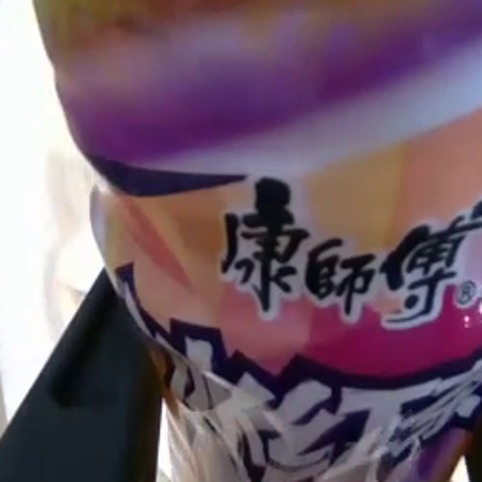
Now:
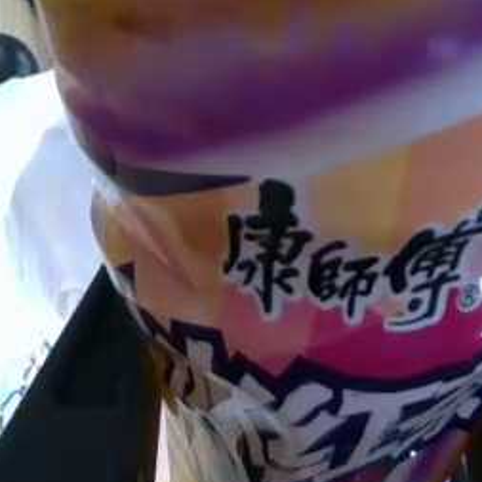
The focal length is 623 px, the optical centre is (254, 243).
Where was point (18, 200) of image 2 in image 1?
hidden
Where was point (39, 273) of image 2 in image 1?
hidden
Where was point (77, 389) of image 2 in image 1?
on the gripper
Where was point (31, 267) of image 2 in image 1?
hidden
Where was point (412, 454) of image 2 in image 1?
on the gripper
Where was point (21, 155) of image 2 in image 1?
hidden
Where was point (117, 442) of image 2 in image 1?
on the gripper
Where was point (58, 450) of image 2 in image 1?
on the gripper
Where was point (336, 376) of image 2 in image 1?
on the gripper
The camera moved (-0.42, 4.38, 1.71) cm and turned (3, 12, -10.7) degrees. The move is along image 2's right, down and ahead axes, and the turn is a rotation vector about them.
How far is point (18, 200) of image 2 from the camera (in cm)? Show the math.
In image 1: hidden, so can't triangulate
Estimated depth ~ 38.4 cm
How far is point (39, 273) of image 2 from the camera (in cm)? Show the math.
In image 1: hidden, so can't triangulate
Estimated depth ~ 40.6 cm
